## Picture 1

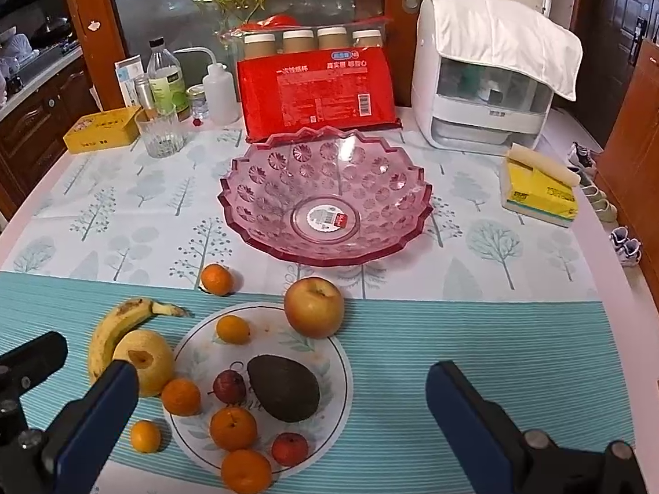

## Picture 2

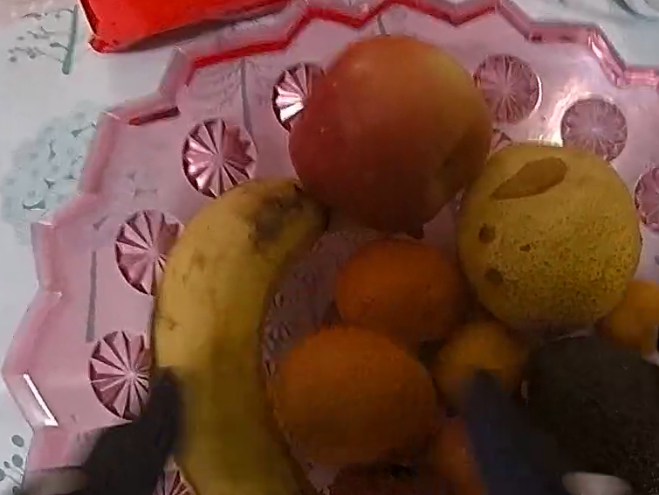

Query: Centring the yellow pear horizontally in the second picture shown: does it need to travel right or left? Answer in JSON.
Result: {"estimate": "left"}
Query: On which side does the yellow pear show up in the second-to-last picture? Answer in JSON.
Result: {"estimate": "left"}
